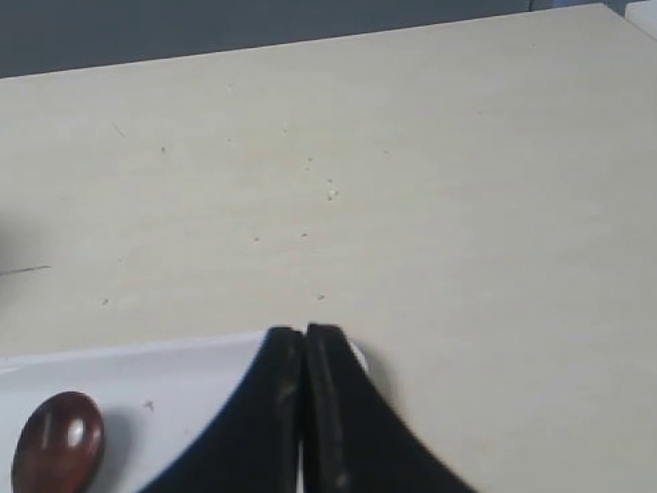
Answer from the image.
Which one is farther, camera-wise: pixel x=106, y=34 or pixel x=164, y=215?
pixel x=106, y=34
What distance separates pixel x=358, y=385 from the camera (millimeters)? Just the number.
95
Compare the depth of pixel x=593, y=62 and pixel x=342, y=30. Which is farther?
pixel x=342, y=30
Looking at this photo, what's the depth of pixel x=46, y=187 (millimeters)? Just the number.
484
is pixel x=12, y=315 further away than 960 millimetres from cam
No.
How far would I have to move to get from pixel x=12, y=315 to pixel x=358, y=385 in a straight line (millimeters)? Just the number.
346
